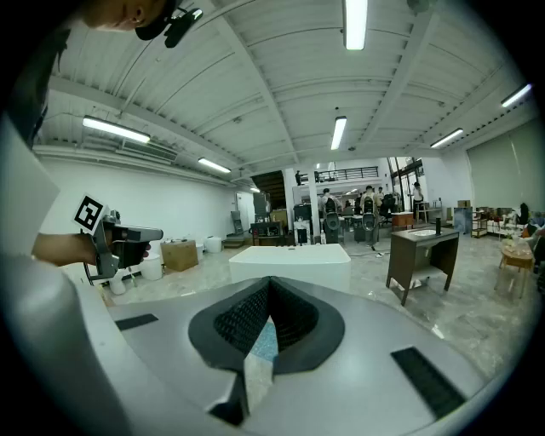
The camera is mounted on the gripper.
The camera's distance to the spot at (x=249, y=243) comes out to four hundred eighty-four centimetres.
The estimated distance from the spot at (x=249, y=243) to the spot at (x=203, y=255) is one hundred seventy-six centimetres.
Relative to the camera, the spot at (x=180, y=294) sits at a depth of one hundred sixty-three centimetres.
The spot at (x=219, y=116) appears at a camera distance of one hundred eighty-three centimetres.
